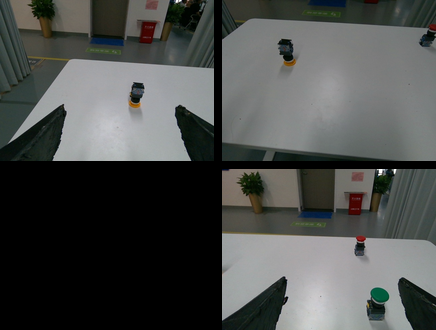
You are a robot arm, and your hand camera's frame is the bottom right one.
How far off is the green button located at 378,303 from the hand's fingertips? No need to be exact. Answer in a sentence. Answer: The gap between the jaw tips and the green button located at 378,303 is about 21 cm.
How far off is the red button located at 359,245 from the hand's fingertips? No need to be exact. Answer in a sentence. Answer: The gap between the jaw tips and the red button located at 359,245 is about 43 cm.
